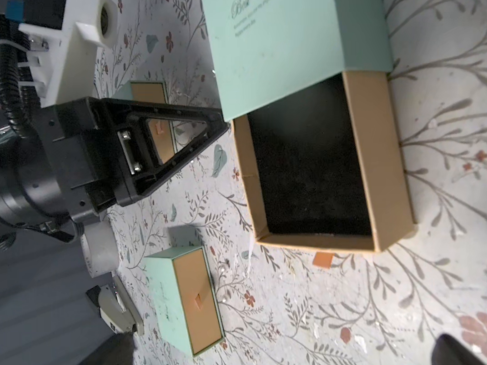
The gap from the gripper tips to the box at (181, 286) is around 0.23 m.
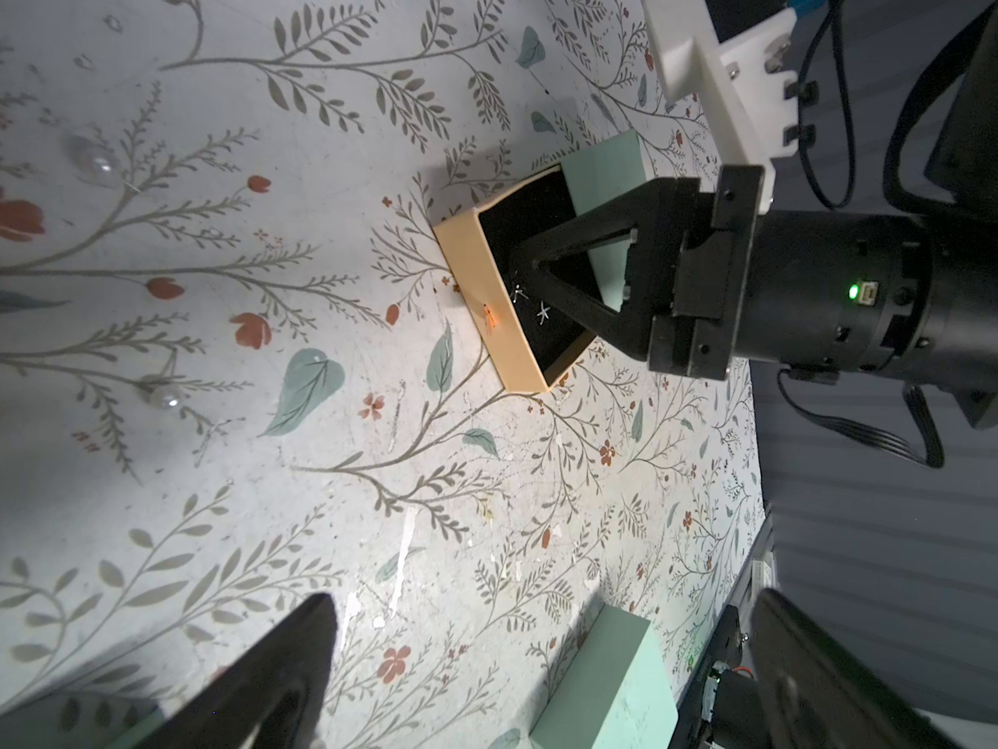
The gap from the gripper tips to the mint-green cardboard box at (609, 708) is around 0.20 m.
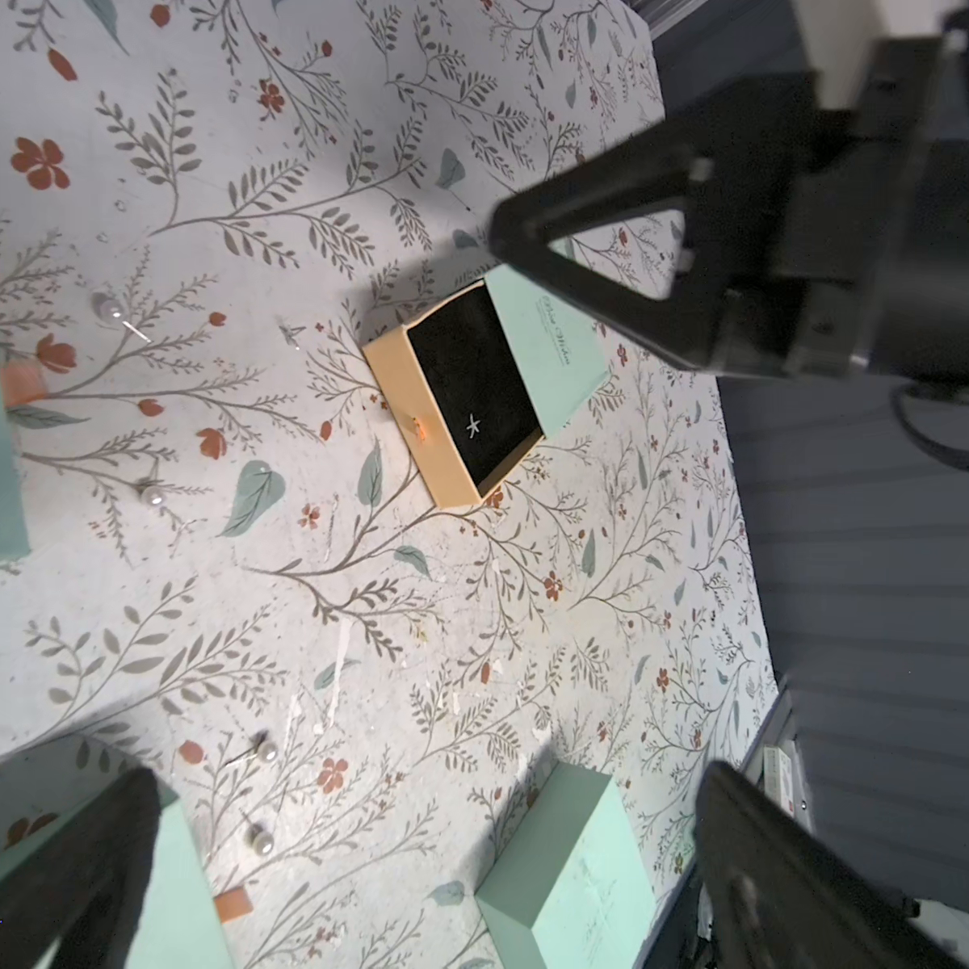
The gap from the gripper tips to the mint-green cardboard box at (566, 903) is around 0.24 m.
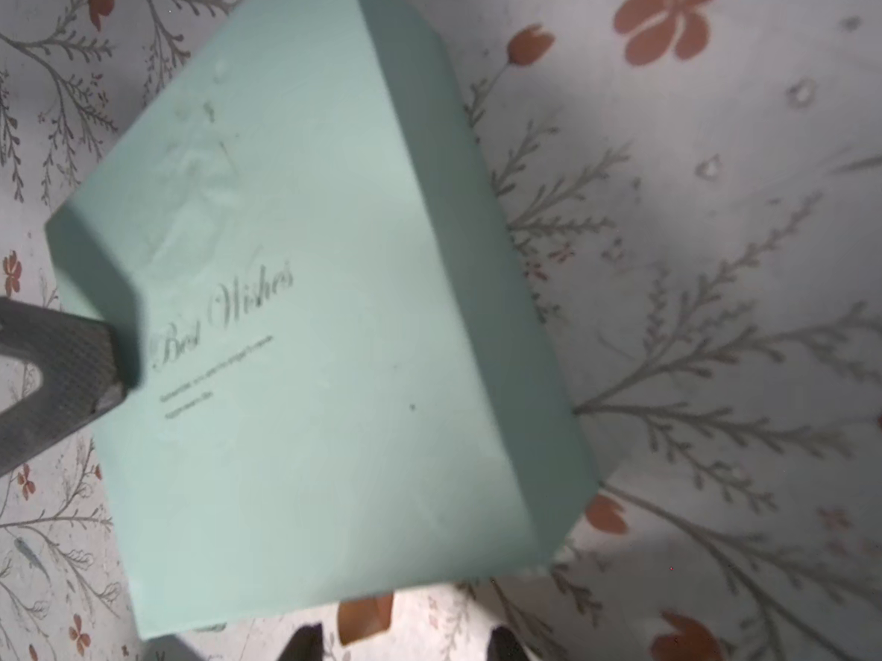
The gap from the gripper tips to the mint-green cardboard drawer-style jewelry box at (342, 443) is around 0.05 m.
